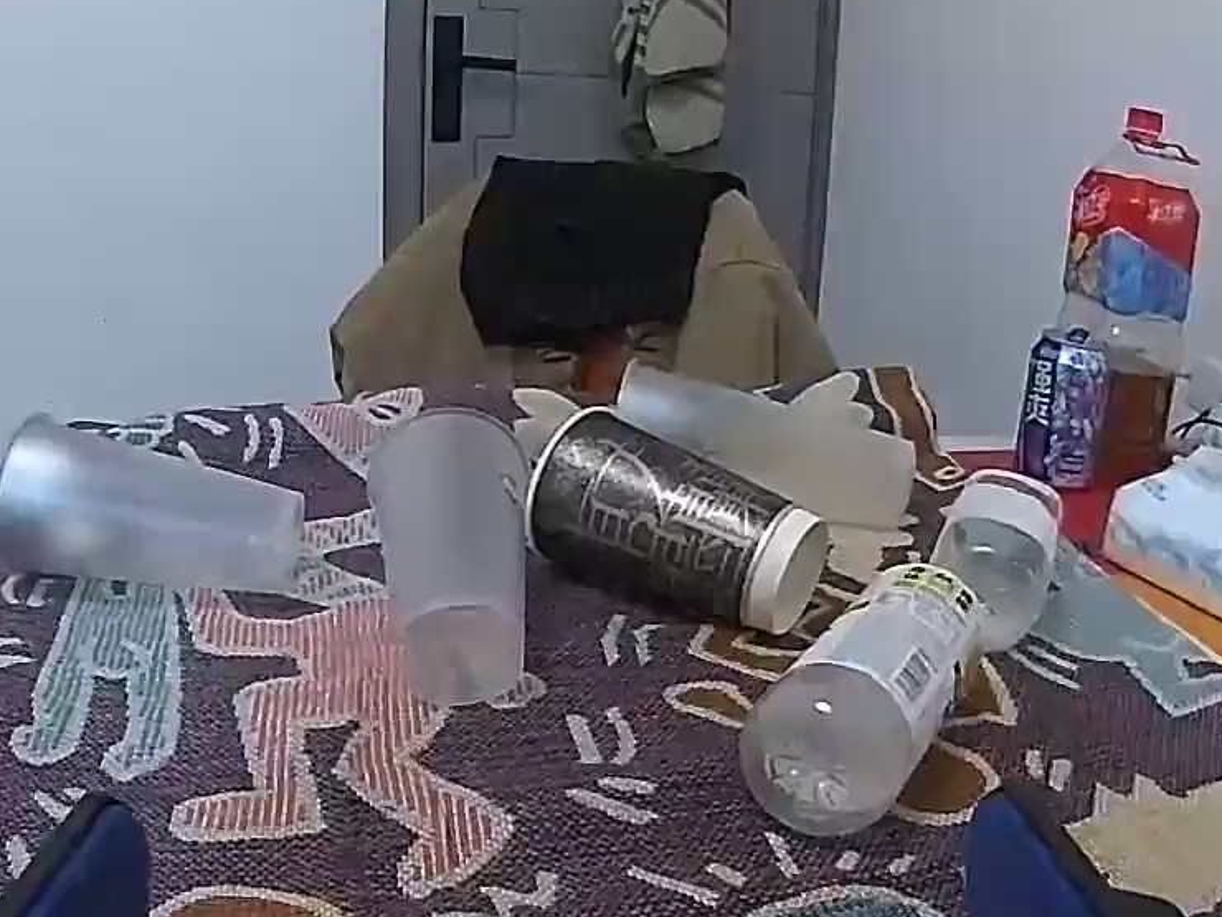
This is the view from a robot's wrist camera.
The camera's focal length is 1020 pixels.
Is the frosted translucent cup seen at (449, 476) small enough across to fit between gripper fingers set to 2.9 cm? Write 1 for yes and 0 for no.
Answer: 0
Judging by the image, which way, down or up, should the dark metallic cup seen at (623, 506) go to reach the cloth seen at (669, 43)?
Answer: Up
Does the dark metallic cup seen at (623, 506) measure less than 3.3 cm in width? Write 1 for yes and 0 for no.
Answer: 0
